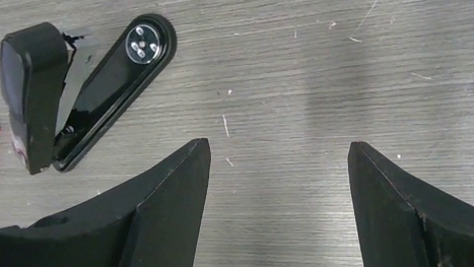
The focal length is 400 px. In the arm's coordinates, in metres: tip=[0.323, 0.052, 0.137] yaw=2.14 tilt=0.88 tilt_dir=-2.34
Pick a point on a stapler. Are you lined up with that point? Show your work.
Stapler: at (64, 105)
Spot straight below the gripper: (332, 124)
Offset right in the picture ≈ -0.172 m
Offset up in the picture ≈ 0.014 m
Picture right, in the arm's axes = (cos(yaw), sin(yaw)) = (cos(2.14), sin(2.14)) = (-0.539, 0.842)
Picture up, in the arm's axes = (-sin(yaw), cos(yaw)) = (-0.842, -0.539)
Move = offset right × picture right + offset up × picture up = -0.172 × (-0.539, 0.842) + 0.014 × (-0.842, -0.539) = (0.081, -0.152) m
Goal = tip + move = (0.323, 0.052) + (0.081, -0.152) = (0.404, -0.100) m
Distance to move = √(0.081² + (-0.152)²) = 0.172 m
Lined up (within 0.02 m)? 0.172 ≥ 0.02, so no
